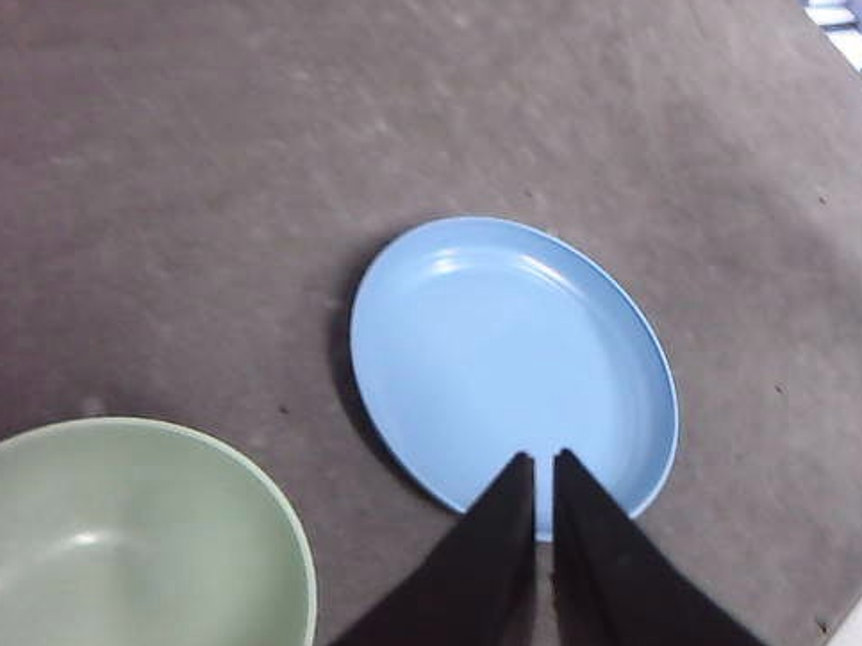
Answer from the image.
[request] which closer to fingertip, the plate at (x=498, y=343) or the bowl at (x=141, y=566)
[reply] It's the bowl that's closer.
